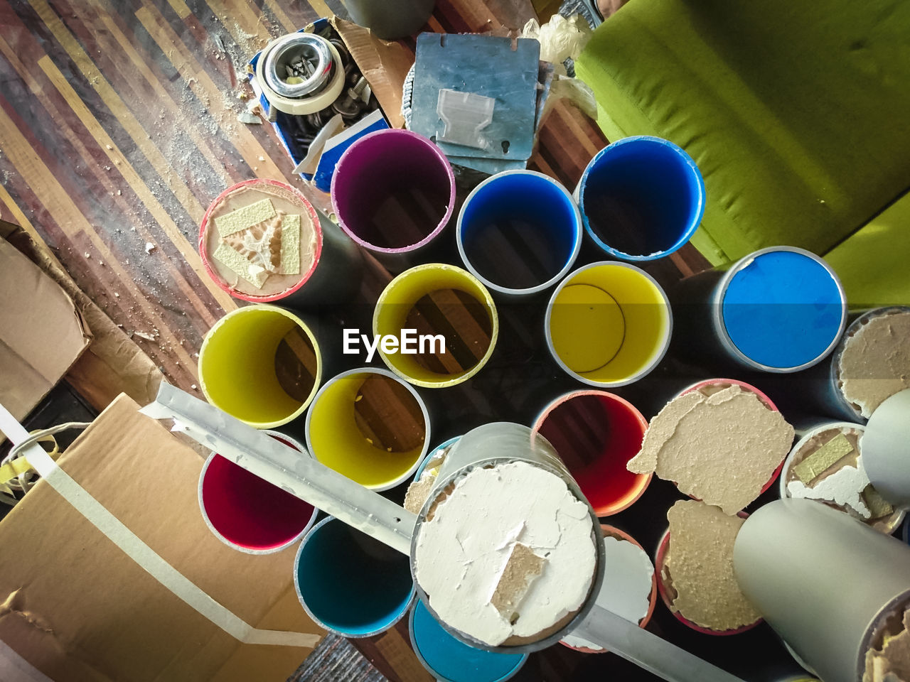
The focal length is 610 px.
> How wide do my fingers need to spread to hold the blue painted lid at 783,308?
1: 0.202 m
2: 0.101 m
2
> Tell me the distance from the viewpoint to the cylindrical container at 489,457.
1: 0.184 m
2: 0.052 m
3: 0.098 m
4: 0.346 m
4
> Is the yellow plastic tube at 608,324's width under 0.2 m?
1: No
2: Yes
2
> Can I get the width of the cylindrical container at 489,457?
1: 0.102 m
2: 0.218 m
1
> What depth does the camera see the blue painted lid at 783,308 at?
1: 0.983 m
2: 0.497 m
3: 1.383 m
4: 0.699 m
2
